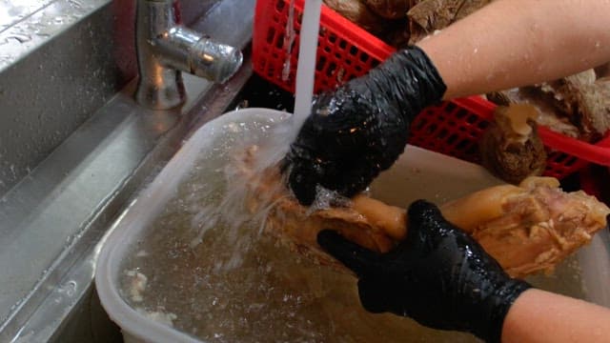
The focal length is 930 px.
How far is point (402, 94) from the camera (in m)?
0.883
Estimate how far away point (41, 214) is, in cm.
87.3
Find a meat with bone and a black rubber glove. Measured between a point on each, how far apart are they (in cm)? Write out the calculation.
Meat with bone: pixel (481, 214), depth ≈ 87.1 cm
Black rubber glove: pixel (361, 127), depth ≈ 84.7 cm
Gap across the image ≈ 13.9 cm
Depth gap = 87.1 − 84.7 = 2.4 cm
Distance = √(gap across the image² + depth gap²) = √(13.9² + 2.4²) = 14.1 cm
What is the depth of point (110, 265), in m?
0.834
